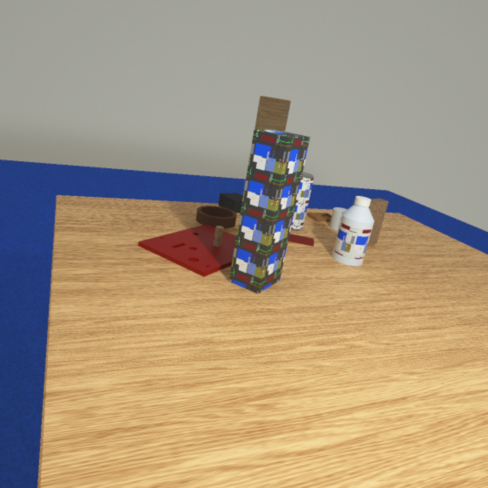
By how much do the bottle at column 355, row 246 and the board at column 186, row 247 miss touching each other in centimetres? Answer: 14.4
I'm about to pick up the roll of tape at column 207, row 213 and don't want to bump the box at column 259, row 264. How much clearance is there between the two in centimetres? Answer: 21.1
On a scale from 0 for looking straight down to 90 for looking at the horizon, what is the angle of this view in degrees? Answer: 70
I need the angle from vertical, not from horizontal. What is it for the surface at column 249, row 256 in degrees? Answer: 0
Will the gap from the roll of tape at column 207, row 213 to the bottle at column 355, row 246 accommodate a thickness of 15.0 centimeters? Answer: Yes
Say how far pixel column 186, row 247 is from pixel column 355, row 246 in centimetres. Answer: 33.1
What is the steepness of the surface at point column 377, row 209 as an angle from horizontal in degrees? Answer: 90
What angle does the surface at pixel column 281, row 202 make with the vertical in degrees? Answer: 0
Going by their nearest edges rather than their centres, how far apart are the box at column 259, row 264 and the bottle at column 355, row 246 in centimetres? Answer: 18.9
